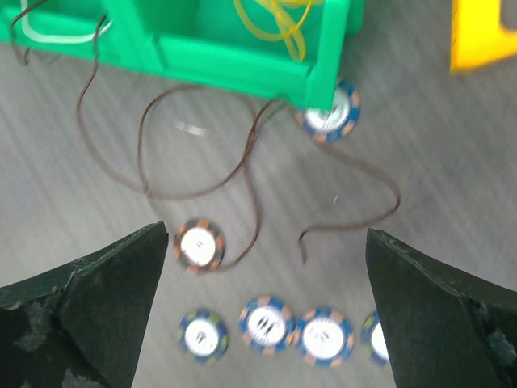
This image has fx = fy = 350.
Before grasping the green compartment tray at (182, 40), should you move the gripper right? True or false? Answer: False.
Tell me the distance from the viewpoint to the green compartment tray at (182, 40). Measure in cm. Answer: Roughly 20 cm.
